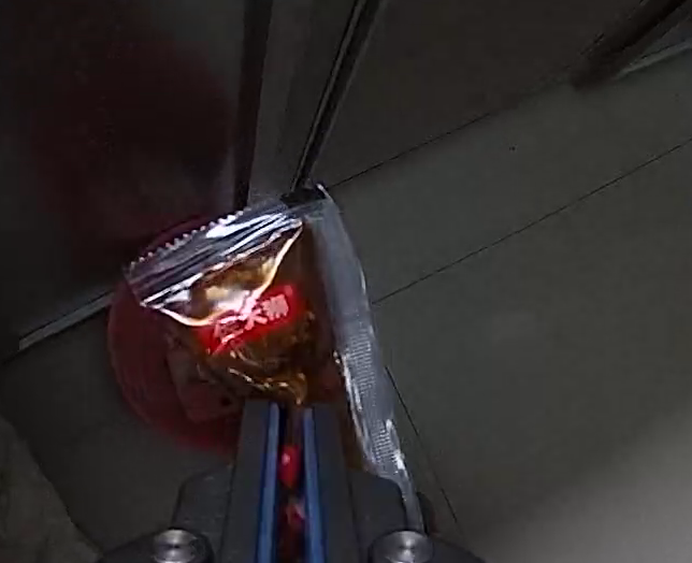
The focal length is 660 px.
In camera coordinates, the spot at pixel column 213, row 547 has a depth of 0.083 metres.
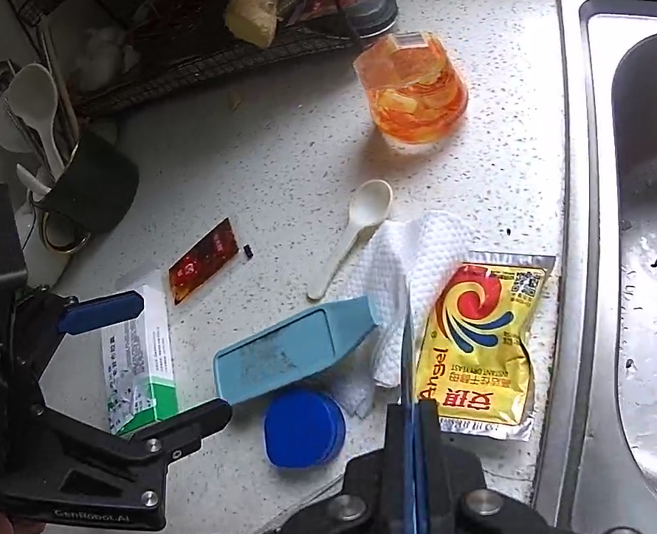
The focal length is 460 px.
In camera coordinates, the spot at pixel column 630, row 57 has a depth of 0.234 metres.
